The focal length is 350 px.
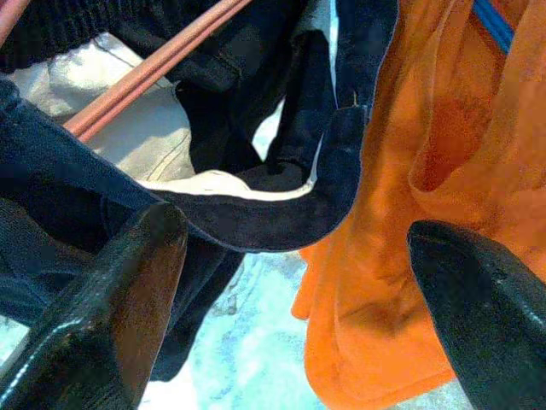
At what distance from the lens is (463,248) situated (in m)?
0.077

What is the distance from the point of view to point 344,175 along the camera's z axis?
203mm

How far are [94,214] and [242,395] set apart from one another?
0.633 metres

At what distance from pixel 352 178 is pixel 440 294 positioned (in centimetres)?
11.7

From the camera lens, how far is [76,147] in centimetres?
9.9

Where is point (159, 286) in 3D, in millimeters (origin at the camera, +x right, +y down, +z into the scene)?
(-27, 19, 80)

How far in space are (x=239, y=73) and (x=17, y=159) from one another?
153 mm

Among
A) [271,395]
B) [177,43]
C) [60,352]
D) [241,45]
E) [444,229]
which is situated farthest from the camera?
[271,395]

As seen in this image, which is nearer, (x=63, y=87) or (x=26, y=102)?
(x=26, y=102)

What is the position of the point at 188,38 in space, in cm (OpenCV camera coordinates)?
(-3.9, -7.5, 15.4)

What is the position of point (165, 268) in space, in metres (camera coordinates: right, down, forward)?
(-0.027, 0.016, 0.084)

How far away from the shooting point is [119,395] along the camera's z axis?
2.49 inches

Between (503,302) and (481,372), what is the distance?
1.7 centimetres

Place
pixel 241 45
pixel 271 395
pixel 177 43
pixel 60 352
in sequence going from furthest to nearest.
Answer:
1. pixel 271 395
2. pixel 241 45
3. pixel 177 43
4. pixel 60 352

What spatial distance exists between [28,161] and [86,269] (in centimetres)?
5.5

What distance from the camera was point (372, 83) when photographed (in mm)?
203

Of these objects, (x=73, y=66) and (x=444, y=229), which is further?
(x=73, y=66)

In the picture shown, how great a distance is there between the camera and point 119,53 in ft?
0.542

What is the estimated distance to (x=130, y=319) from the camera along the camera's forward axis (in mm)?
65

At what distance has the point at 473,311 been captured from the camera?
72 millimetres

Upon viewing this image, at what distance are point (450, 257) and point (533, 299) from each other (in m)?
0.021

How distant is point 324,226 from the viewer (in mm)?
191
